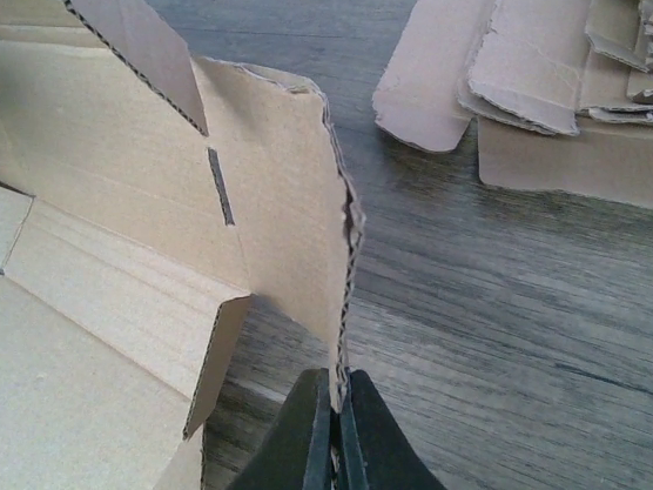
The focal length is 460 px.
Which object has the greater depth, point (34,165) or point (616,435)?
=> point (34,165)
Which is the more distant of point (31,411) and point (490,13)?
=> point (490,13)
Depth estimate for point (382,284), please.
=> 218 millimetres
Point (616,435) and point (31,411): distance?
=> 243 millimetres
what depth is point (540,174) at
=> 213 millimetres
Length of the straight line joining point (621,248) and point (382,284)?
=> 108 millimetres
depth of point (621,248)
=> 204 millimetres
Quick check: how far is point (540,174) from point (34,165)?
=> 258 millimetres
